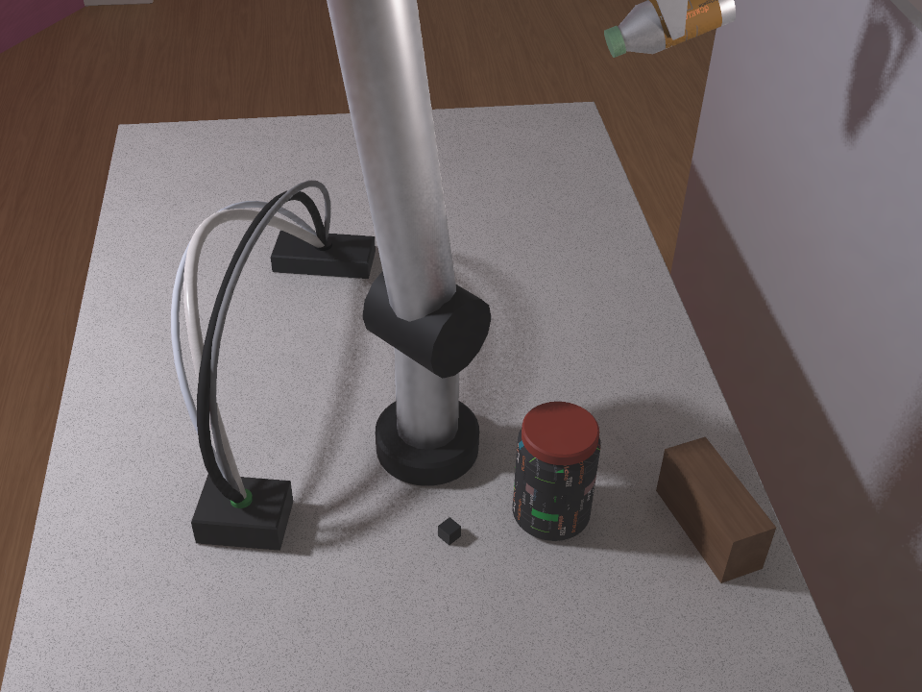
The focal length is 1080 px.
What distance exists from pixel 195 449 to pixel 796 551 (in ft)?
2.863

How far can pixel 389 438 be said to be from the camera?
44.79 inches

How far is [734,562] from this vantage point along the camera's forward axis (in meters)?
1.033

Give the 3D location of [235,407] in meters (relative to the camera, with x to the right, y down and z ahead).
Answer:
(-0.255, 0.070, 1.217)

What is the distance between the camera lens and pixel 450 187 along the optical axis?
5.106ft

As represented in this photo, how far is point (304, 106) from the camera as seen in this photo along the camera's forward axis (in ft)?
10.889

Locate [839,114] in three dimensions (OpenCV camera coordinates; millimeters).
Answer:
(463, -282, 1315)

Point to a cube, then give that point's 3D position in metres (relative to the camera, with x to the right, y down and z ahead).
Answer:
(448, 531), at (-0.012, 0.184, 1.071)

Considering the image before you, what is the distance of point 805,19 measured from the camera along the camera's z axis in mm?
1390

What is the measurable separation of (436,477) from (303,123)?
0.773 metres

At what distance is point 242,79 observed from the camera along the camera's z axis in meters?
3.439

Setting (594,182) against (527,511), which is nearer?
(527,511)

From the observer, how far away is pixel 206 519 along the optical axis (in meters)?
1.051

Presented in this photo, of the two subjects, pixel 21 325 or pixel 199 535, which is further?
pixel 21 325

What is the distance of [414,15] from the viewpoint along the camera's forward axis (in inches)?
31.04

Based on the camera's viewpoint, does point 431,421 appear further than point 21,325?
No

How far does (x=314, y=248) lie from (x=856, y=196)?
674 mm

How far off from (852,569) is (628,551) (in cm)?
44.8

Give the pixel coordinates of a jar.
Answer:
[555,470]
